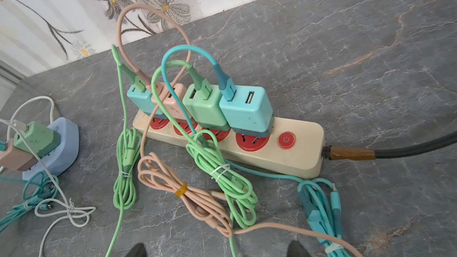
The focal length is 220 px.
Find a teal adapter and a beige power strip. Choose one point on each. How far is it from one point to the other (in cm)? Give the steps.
Teal adapter: pixel (248, 112), depth ~ 18.7 cm
Beige power strip: pixel (296, 159), depth ~ 20.0 cm
Difference across the image ~ 6.0 cm
Depth difference = 20.0 - 18.7 = 1.3 cm
Total distance = sqrt(difference across the image**2 + depth difference**2) = sqrt(6.0**2 + 1.3**2) = 6.1 cm
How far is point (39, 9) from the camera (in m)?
0.496
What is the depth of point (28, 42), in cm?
58.4
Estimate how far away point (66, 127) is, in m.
0.391
